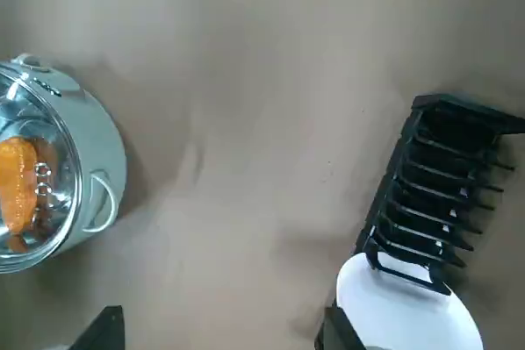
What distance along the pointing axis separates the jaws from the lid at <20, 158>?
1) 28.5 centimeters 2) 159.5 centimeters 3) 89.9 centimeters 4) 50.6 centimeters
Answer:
1
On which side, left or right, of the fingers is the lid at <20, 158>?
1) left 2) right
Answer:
1
